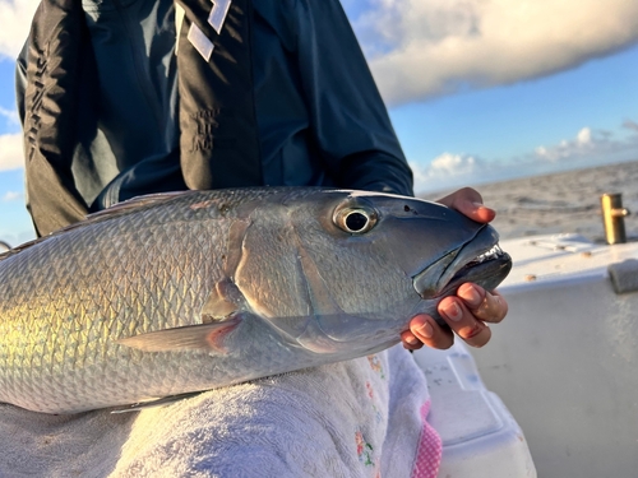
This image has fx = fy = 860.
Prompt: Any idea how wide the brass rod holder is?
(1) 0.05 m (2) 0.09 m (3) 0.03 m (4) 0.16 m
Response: 1

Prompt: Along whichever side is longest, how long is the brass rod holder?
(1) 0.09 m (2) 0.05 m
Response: 1

